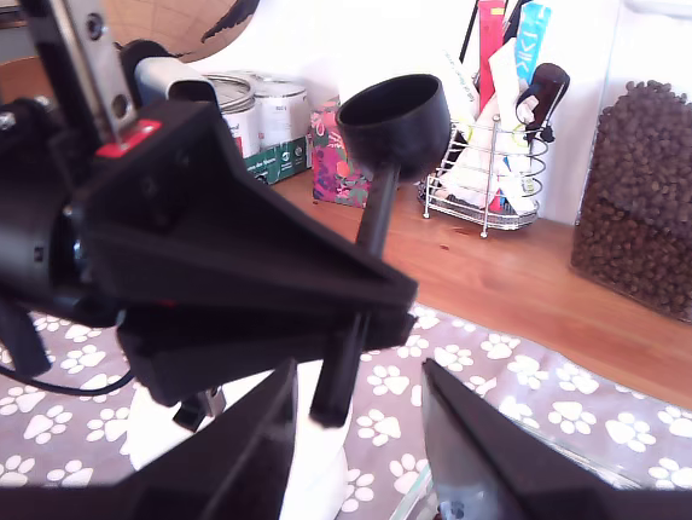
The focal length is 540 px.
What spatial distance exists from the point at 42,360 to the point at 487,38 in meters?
0.49

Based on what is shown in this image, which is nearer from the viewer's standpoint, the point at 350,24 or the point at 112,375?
the point at 112,375

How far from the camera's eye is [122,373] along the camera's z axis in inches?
17.73

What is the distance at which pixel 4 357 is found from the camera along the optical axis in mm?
470

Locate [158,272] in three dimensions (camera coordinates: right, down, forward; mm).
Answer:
(-47, 3, 137)

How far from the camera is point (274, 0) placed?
0.79 m

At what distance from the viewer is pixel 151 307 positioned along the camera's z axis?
0.17 m

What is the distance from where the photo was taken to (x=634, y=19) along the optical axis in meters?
0.46

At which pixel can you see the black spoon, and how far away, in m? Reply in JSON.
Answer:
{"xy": [382, 200], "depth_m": 0.197}

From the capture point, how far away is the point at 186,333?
0.16 m

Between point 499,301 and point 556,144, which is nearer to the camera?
point 499,301

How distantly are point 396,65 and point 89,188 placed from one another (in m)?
0.63

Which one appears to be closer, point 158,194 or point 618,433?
point 158,194

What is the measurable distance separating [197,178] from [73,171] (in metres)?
0.04

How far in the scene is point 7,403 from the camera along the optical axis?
423mm

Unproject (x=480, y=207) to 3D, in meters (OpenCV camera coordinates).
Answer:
(0.159, -0.062, 0.647)

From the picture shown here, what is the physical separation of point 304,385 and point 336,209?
39.8 centimetres

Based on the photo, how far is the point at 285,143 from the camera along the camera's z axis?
783mm
